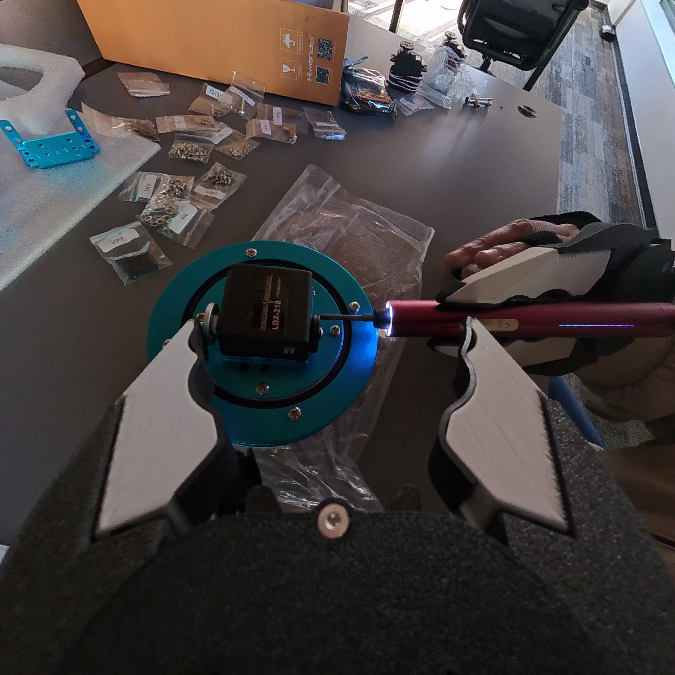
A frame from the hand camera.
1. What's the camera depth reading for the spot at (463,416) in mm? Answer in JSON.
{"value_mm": 77}
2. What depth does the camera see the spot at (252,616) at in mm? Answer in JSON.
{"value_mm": 41}
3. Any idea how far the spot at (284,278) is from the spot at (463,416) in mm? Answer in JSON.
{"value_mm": 98}
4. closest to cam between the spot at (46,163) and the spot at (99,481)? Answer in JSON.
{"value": "spot at (99,481)"}
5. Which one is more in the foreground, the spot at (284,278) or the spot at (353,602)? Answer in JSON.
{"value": "spot at (353,602)"}
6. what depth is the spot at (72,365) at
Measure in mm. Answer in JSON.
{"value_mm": 196}
